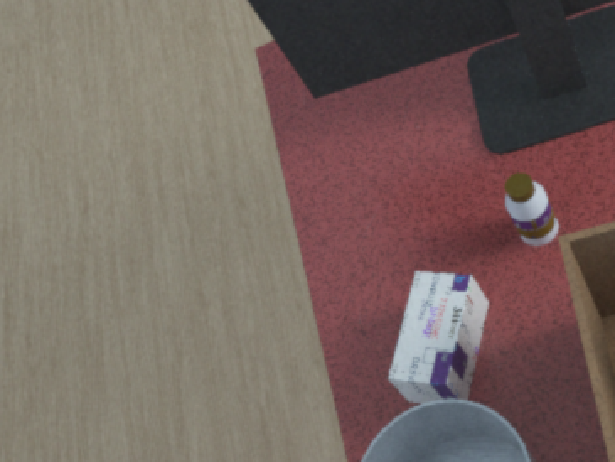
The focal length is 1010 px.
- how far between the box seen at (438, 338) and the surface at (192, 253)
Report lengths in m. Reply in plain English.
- Taking depth into account, the box seen at (438, 338) and the surface at (192, 253) are 1.55 metres apart.
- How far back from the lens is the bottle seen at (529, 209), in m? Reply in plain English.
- The camera is separated from the bottle seen at (529, 209) by 1.04 metres.
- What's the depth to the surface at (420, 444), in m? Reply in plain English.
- In camera coordinates, the surface at (420, 444) has a depth of 1.01 metres.
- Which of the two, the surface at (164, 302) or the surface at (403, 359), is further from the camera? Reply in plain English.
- In this photo, of the surface at (164, 302) and the surface at (403, 359), the more distant one is the surface at (164, 302).
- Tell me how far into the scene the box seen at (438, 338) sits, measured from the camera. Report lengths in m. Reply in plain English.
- The camera sees the box seen at (438, 338) at a depth of 1.02 metres.
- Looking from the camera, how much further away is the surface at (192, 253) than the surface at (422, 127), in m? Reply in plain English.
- Depth-wise, the surface at (192, 253) exceeds the surface at (422, 127) by 1.26 metres.
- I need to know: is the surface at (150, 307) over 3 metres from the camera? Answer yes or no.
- no
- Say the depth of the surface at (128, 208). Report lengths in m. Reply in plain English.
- The surface at (128, 208) has a depth from the camera of 2.67 metres.
